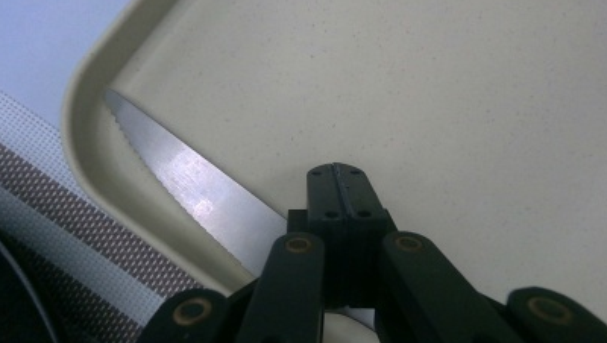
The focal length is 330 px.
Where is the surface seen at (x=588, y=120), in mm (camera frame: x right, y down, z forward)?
(110, -20, 124)

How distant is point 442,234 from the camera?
11.6cm

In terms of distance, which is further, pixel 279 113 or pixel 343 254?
pixel 279 113

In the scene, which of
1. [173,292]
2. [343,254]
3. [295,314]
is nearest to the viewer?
[295,314]

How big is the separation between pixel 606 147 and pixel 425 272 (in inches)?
4.55

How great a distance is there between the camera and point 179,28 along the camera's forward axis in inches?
4.84

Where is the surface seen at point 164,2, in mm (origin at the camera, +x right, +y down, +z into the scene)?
(-51, -62, 120)

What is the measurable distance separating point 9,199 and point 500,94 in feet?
0.60

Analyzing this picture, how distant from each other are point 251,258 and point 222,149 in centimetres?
4.3

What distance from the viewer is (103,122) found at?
11.7cm

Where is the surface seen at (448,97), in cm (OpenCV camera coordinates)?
(5.5, -2.8, 12.4)

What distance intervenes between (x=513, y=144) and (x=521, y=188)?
1.7 cm

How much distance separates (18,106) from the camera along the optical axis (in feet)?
0.39

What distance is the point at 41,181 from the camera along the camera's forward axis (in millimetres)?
117

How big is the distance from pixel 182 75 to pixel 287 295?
96mm

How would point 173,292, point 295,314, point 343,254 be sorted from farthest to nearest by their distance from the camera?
1. point 173,292
2. point 343,254
3. point 295,314

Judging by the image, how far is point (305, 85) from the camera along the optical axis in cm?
12.3

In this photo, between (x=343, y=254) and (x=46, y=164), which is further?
(x=46, y=164)

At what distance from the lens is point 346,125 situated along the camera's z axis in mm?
122

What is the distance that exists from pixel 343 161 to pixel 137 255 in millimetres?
79

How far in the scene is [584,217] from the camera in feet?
0.40

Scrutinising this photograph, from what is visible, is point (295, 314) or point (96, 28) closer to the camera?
point (295, 314)

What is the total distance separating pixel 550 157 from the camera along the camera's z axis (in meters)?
0.12
